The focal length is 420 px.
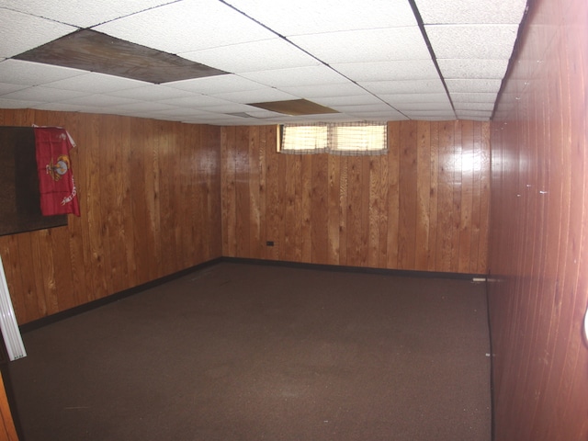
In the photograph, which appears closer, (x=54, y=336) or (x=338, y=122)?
(x=54, y=336)

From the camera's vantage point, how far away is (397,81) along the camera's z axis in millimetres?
2770

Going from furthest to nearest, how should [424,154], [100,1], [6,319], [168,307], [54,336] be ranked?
[424,154] → [168,307] → [54,336] → [6,319] → [100,1]

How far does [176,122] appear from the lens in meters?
5.71

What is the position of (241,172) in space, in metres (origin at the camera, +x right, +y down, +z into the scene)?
(-0.84, -0.77, 6.65)

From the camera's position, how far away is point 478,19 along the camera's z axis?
5.02ft

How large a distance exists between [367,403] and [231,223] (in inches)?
176

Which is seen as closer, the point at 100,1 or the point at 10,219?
the point at 100,1

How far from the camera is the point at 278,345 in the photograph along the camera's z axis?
3691 mm

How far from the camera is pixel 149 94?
3.23 meters

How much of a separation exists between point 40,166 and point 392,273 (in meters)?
4.48

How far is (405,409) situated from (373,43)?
2206 mm

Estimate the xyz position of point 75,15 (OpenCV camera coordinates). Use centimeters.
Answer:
(-79, -74, 151)

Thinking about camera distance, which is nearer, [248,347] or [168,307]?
[248,347]

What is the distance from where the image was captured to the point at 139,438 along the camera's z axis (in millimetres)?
2408

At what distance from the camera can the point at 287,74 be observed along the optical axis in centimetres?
256

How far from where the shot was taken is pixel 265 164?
21.3 ft

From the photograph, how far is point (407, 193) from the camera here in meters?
5.75

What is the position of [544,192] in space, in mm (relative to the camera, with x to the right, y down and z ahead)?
(688, -77, 1146)

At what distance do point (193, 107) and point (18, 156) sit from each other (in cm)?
164

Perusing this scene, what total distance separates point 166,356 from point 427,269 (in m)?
3.75

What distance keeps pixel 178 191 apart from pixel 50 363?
2929mm

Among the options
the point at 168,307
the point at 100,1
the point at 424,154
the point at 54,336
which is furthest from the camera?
the point at 424,154
